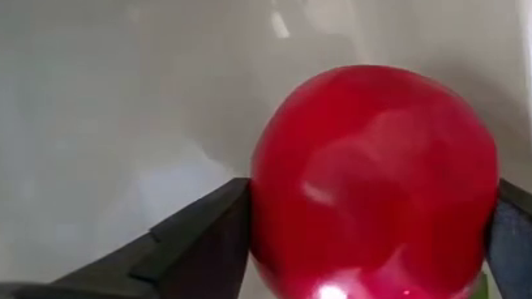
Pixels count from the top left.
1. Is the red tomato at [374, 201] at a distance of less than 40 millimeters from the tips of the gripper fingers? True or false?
True.
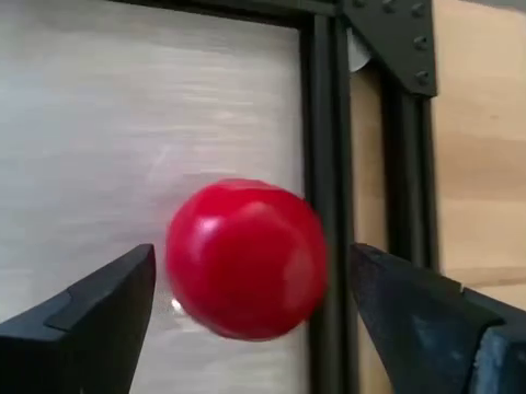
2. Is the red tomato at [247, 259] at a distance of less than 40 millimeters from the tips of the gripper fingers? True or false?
True.
